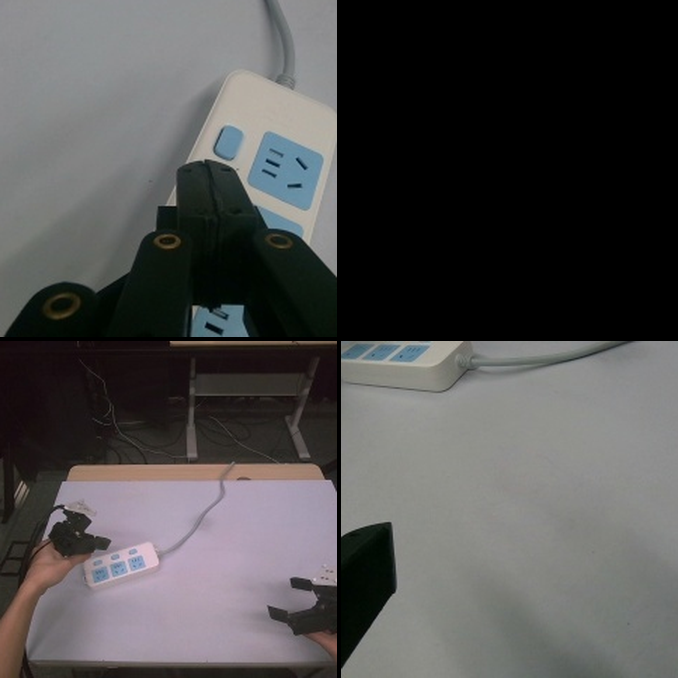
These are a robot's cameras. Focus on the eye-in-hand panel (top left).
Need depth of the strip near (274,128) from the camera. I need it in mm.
176 millimetres.
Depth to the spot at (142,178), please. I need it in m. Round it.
0.19 metres.
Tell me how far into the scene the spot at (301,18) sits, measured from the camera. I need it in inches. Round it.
10 inches.
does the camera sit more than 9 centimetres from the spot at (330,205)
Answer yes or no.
Yes.
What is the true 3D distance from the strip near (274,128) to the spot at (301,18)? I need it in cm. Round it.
13 centimetres.
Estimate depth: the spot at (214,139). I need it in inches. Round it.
7 inches.
